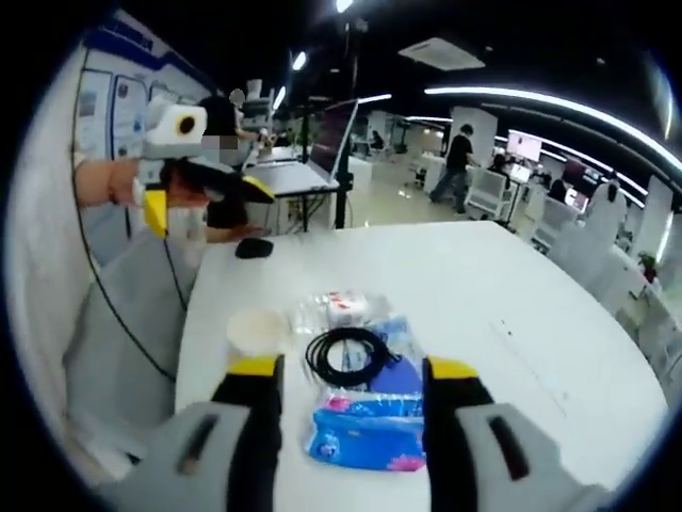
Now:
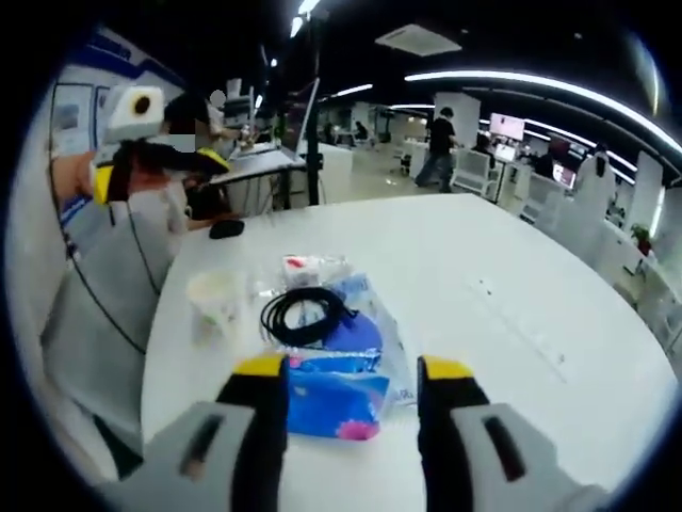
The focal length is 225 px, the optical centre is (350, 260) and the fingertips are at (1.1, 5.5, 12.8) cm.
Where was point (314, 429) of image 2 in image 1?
[367, 463]
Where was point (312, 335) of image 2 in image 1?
[359, 378]
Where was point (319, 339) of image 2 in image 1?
[364, 382]
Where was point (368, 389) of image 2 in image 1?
[415, 430]
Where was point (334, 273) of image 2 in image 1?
[374, 313]
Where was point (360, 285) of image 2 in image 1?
[400, 327]
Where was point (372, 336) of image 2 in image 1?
[412, 378]
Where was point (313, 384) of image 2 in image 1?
[364, 425]
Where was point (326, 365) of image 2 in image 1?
[375, 408]
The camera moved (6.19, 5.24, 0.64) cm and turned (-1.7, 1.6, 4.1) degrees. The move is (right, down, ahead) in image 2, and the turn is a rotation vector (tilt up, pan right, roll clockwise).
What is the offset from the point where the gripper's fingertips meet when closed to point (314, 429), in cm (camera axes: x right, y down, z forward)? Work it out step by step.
In image 1: (367, 463)
Lens distortion: too large to triangulate
Depth ≈ 16.1 cm
Right of the camera ≈ -3.3 cm
Down from the camera ≈ 15.5 cm
Offset = (right, down, depth) - fingertips = (-3.3, 15.5, 16.1) - (1.1, 5.5, 12.8) = (-4.4, 10.0, 3.3) cm
Between the fingers? no
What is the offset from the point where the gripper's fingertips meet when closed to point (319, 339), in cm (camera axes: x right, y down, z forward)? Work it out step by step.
In image 1: (364, 382)
Lens distortion: too large to triangulate
Depth ≈ 26.3 cm
Right of the camera ≈ -3.8 cm
Down from the camera ≈ 9.8 cm
Offset = (right, down, depth) - fingertips = (-3.8, 9.8, 26.3) - (1.1, 5.5, 12.8) = (-4.9, 4.3, 13.5) cm
Between the fingers? no
